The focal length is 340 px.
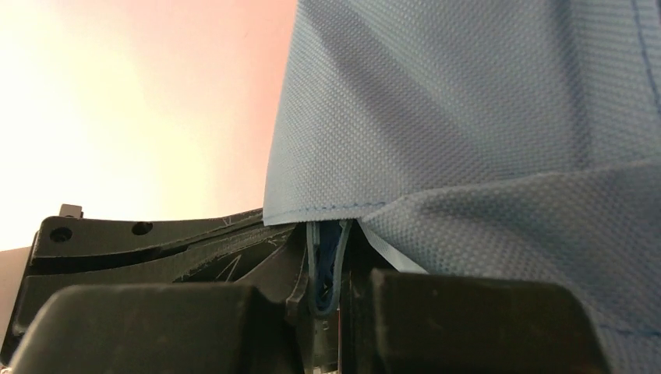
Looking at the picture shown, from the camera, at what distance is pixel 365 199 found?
0.351 ft

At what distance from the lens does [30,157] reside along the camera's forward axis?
0.646 meters

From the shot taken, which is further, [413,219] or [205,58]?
[205,58]

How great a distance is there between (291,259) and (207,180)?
2.163ft

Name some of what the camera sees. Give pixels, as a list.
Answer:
- student bag (468, 117)

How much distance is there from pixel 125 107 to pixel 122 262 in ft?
2.040

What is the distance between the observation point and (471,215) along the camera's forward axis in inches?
4.07

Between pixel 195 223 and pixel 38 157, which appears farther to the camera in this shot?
pixel 38 157

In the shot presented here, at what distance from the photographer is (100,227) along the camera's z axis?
157 millimetres

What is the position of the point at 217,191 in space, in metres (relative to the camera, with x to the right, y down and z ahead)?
(-0.235, 0.013, 0.713)

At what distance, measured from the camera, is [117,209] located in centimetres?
68.7

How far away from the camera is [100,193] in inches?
26.65

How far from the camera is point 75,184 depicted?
0.666 m

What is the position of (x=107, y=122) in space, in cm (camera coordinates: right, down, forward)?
(-43.4, -12.4, 65.7)

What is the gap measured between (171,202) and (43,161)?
249mm

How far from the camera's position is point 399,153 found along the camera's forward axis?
0.111 metres

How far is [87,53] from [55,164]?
0.745 feet
